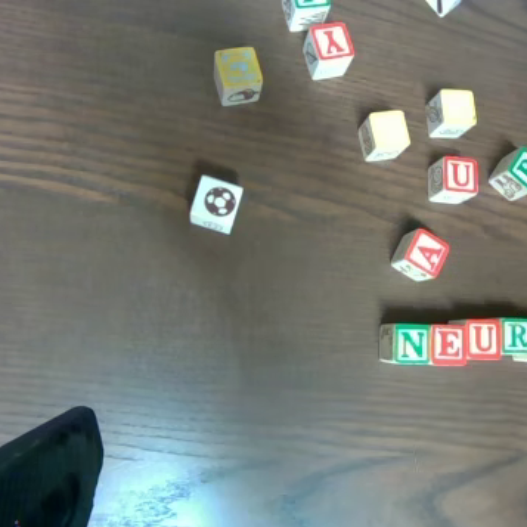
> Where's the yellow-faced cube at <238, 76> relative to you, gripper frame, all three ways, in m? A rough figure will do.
left by 0.06 / up by 0.04 / forward by 0.31
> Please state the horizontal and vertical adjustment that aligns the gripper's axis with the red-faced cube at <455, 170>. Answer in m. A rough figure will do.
right by 0.11 / down by 0.03
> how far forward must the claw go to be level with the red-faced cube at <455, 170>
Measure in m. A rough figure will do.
0.31
